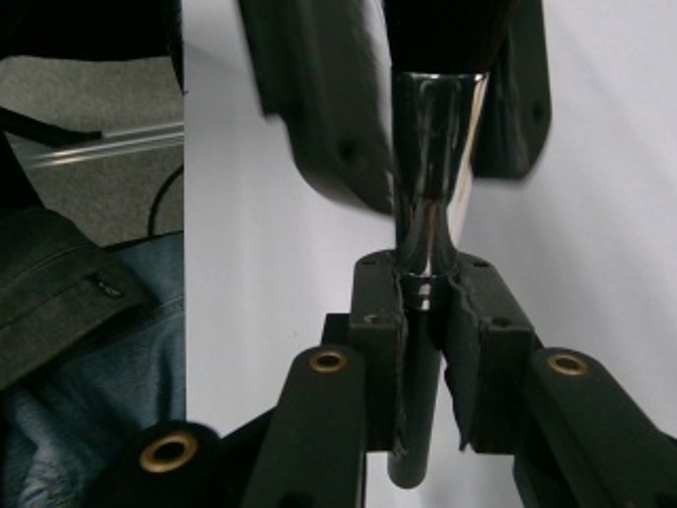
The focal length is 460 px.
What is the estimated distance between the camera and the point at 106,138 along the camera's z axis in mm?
1242

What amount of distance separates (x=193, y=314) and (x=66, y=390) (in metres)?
0.153

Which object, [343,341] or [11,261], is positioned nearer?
[343,341]

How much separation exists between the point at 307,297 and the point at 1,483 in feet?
0.605

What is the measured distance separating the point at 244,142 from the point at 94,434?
0.194m

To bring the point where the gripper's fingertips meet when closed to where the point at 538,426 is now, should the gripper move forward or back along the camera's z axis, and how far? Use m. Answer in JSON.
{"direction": "back", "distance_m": 0.046}

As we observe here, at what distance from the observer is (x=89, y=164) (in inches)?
47.24

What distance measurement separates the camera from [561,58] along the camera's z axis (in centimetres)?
26.5

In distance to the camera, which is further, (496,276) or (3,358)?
(3,358)

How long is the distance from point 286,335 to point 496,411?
0.128m

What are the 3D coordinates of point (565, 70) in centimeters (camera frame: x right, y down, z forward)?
(13.4, -10.8, 25.9)

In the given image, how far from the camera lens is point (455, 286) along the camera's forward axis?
0.086m

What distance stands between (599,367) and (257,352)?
0.474 ft

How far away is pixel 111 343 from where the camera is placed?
310 millimetres

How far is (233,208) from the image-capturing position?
9.05 inches

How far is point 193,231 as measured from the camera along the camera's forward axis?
0.737 feet

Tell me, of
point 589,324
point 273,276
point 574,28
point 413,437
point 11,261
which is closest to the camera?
point 413,437

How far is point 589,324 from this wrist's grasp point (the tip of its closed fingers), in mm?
109

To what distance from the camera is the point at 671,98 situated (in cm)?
23.9

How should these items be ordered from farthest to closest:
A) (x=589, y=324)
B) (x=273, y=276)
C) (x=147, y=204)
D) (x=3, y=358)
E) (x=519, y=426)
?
1. (x=147, y=204)
2. (x=3, y=358)
3. (x=273, y=276)
4. (x=589, y=324)
5. (x=519, y=426)

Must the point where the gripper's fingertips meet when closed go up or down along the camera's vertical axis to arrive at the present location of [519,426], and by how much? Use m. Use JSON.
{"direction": "down", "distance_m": 0.021}

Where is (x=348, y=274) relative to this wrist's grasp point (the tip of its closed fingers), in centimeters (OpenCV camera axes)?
(-1.3, 0.2, 9.2)

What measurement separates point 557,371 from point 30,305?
0.982ft

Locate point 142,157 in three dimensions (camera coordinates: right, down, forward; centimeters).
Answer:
(-48.9, -24.2, 119.3)

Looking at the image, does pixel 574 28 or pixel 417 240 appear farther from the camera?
pixel 574 28

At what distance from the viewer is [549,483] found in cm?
6.0

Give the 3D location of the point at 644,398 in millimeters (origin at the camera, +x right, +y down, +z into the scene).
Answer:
(113, 54, 161)
